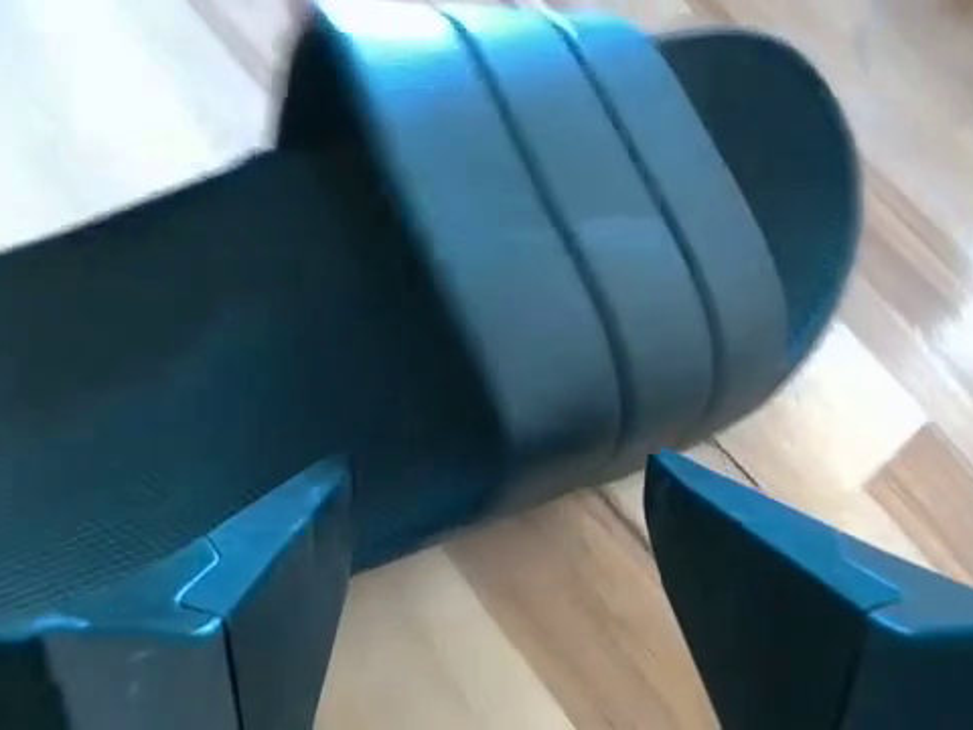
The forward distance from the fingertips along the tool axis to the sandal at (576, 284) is 0.8 centimeters.
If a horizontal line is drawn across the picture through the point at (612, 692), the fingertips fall above it.
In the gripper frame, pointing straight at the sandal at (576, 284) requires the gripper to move up.
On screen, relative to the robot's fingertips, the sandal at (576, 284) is higher.
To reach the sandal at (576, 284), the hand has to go right.
